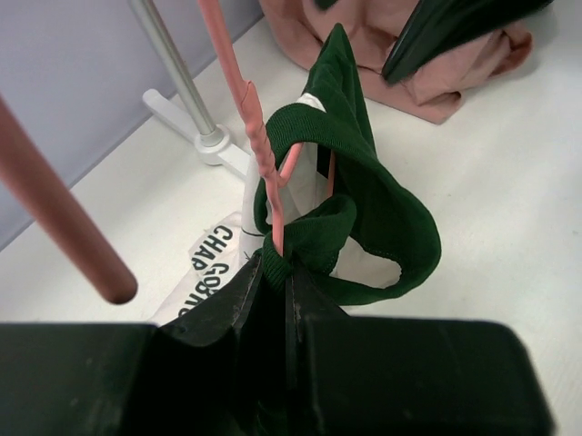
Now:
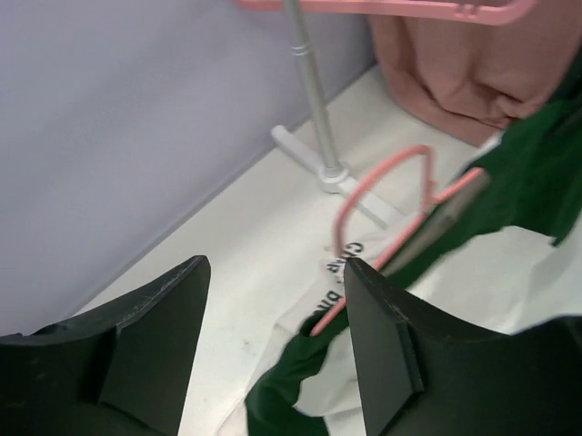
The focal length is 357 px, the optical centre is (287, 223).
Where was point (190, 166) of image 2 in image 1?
[34, 143]
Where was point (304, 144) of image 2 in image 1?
[181, 109]
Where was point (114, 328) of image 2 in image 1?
on the gripper
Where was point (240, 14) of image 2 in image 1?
out of view
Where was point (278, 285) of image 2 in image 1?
[151, 282]
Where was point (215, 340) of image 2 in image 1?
hidden
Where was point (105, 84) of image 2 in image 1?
out of view
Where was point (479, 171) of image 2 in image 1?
moved
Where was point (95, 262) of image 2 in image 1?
out of view
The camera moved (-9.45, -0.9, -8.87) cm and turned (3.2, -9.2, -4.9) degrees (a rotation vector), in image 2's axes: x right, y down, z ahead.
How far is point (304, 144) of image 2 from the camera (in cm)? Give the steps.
Same point in image 1: (181, 109)
Lens distortion: small
Without the rotation = (181, 109) rotated by (-3.2, 9.2, 4.9) degrees = (251, 128)
Shift in x = 251 - 304 = -53 px
Pixels from centre = 251 - 287 = -36 px
Depth = (focal length * move right - pixels from centre * move ahead) / shift = (357 * (-9.45) - (-36) * (-8.87)) / (-53) = (-3373.65 - 319.32) / (-53) = -3692.97 / (-53) = 69.7 cm
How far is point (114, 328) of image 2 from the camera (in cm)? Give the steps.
Same point in image 1: it moves with the camera, so can't triangulate
Estimated depth ≈ 7.7 cm
